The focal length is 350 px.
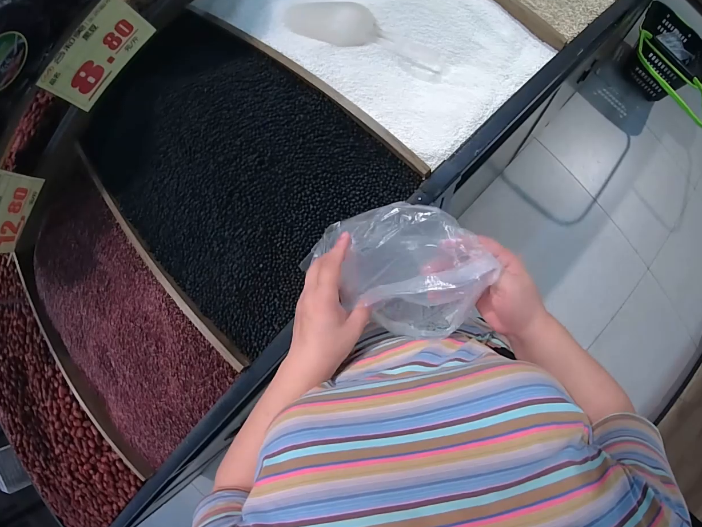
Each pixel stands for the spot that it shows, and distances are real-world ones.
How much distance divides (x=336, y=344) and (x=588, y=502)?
10.93 inches

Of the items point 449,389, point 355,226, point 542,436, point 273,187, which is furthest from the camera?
point 273,187

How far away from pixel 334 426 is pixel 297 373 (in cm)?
11.4

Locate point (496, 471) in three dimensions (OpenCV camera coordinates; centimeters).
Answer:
(9.2, 13.0, 18.0)

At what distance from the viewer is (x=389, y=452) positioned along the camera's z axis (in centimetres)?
21.2

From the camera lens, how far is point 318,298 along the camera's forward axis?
35.5 cm

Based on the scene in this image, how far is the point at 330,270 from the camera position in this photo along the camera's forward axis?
36.5 centimetres

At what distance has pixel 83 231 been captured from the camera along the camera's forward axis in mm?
608

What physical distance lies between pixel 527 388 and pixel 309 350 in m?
0.212

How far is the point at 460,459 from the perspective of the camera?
0.637 ft

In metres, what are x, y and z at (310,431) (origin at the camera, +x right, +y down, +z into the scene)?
(-0.032, 0.126, 0.243)

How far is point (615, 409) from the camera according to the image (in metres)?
0.290

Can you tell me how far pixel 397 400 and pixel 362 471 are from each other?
0.064 m

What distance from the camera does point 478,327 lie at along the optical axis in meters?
0.427

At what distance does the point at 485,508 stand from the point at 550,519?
0.138 feet

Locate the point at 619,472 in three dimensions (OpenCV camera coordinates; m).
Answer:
(0.191, 0.144, 0.161)

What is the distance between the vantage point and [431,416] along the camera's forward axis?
0.757ft

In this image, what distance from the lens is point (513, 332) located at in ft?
1.083

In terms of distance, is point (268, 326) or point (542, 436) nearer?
point (542, 436)

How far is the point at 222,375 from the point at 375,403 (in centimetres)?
44.9

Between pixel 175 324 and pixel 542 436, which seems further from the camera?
pixel 175 324

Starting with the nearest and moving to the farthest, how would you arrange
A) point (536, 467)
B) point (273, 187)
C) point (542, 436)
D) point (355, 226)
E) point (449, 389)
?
1. point (536, 467)
2. point (542, 436)
3. point (449, 389)
4. point (355, 226)
5. point (273, 187)
